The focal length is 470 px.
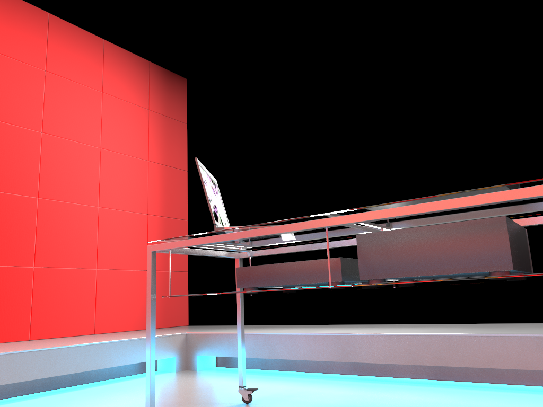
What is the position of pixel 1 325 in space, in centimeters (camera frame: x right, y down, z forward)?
(-177, 80, 308)

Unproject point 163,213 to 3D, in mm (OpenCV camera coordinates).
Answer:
(-1002, 91, 4366)

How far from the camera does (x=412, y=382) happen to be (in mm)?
2428

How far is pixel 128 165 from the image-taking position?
4116 mm

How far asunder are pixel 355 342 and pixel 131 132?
275cm

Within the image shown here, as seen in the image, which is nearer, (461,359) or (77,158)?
(461,359)

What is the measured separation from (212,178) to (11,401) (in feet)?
5.29

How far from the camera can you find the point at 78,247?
3610 millimetres

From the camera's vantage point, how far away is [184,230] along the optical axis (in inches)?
179

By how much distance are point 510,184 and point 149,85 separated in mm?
3934

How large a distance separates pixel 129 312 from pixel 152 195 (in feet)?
3.49

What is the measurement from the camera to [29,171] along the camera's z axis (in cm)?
339

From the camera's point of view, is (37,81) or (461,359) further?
(37,81)

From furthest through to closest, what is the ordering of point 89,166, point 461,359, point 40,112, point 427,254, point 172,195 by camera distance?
point 172,195
point 89,166
point 40,112
point 461,359
point 427,254

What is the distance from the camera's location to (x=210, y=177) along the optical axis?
75.6 inches

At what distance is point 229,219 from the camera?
4.29m

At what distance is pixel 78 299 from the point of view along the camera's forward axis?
11.6 ft

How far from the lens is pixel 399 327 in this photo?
2896 mm

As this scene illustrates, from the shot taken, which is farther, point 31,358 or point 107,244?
point 107,244

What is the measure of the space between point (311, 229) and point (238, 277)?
0.45 m

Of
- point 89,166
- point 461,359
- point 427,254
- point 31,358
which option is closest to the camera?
point 427,254

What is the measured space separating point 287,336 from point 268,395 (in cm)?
57

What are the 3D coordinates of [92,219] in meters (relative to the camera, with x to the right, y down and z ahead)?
(-1.43, 0.12, 3.75)
